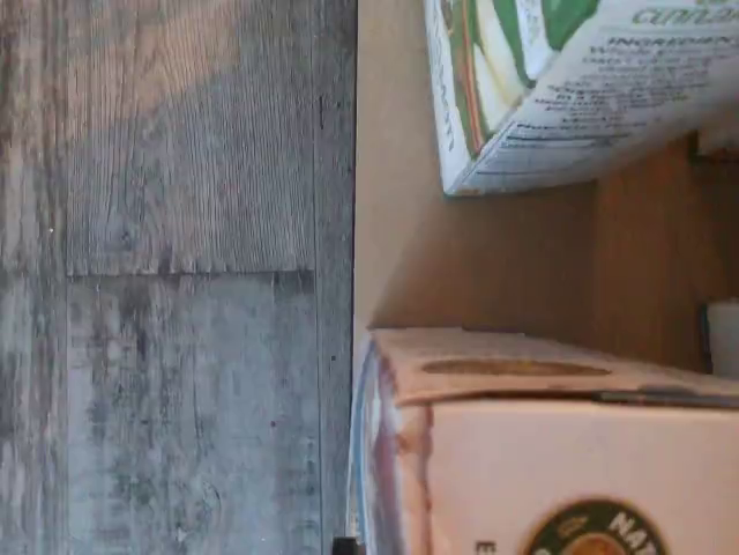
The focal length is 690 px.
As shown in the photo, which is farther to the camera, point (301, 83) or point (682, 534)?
point (301, 83)

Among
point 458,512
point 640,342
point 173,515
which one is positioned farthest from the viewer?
point 173,515

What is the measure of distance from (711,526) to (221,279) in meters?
0.31

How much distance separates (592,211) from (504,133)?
125 mm

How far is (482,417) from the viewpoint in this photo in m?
0.09

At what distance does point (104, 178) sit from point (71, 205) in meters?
0.02

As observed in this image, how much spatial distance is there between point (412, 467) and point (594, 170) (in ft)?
0.61

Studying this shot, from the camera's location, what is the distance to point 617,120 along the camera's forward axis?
0.540ft

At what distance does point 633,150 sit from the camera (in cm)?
21.3

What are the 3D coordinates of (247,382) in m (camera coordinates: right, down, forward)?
(-0.070, 0.049, 0.368)

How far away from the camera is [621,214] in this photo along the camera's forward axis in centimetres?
28.7

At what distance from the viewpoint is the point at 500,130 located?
17.4 cm

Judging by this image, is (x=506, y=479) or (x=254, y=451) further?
(x=254, y=451)

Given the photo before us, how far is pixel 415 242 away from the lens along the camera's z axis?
0.29m

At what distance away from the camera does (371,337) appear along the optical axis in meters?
0.26

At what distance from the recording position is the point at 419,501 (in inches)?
3.54

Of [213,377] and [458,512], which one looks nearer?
[458,512]

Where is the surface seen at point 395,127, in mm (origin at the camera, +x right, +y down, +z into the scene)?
(7, -67, 290)

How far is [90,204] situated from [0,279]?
6.2 centimetres

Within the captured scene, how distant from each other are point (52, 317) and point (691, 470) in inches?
13.89

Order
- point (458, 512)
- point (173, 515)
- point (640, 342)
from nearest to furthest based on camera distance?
point (458, 512)
point (640, 342)
point (173, 515)

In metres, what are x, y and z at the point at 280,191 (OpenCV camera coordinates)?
(-0.053, -0.053, 0.371)

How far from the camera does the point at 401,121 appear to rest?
0.950 feet
